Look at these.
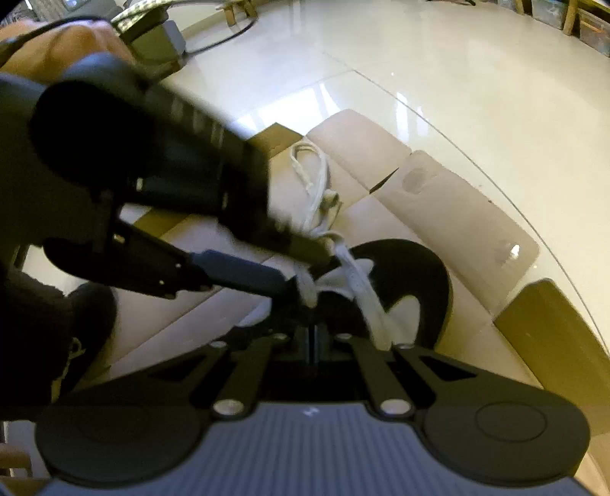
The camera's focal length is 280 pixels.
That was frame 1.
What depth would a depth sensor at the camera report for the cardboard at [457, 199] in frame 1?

It's about 20.7 cm away.

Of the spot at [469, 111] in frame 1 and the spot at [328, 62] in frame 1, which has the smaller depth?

Going with the spot at [469, 111] in frame 1.

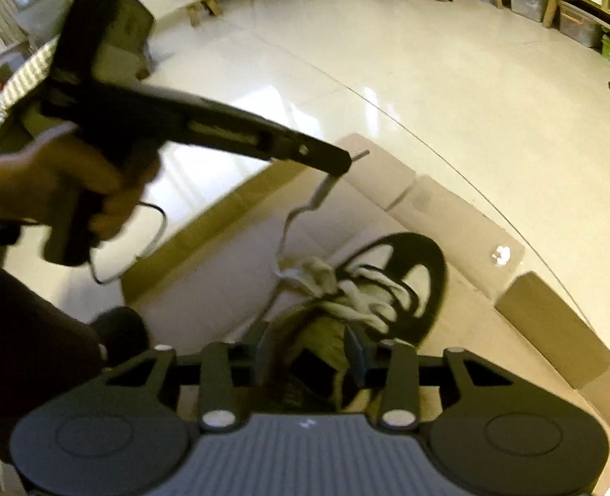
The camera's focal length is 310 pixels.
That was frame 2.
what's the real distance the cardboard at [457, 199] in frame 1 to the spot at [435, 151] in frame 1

I get 10.1 cm.

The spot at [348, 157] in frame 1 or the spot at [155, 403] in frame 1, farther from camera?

The spot at [348, 157] in frame 1 is further.

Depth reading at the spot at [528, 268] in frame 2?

Around 26.4 cm.

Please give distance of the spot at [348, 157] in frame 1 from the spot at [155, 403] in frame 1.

Around 28.4 cm, point to point.

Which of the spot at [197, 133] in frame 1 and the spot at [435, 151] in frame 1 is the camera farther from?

The spot at [435, 151] in frame 1 sits farther back.

